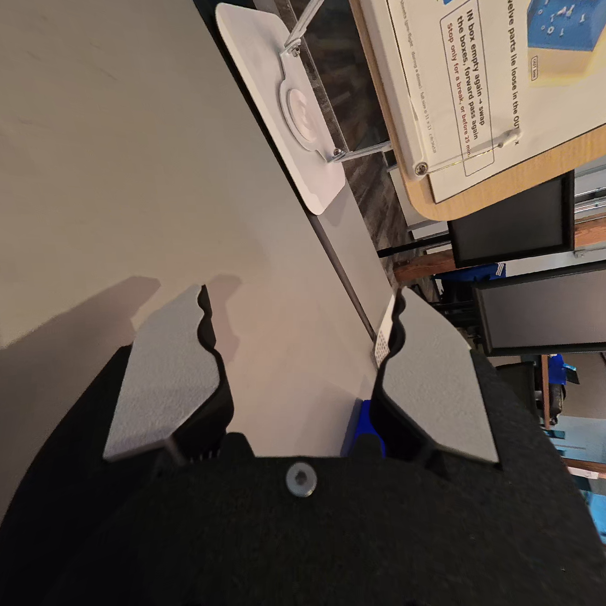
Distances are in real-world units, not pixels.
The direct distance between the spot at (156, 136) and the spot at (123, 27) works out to 7.2 centimeters.
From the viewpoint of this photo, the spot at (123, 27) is 17.5 centimeters away.
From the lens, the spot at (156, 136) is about 18.3 centimeters away.
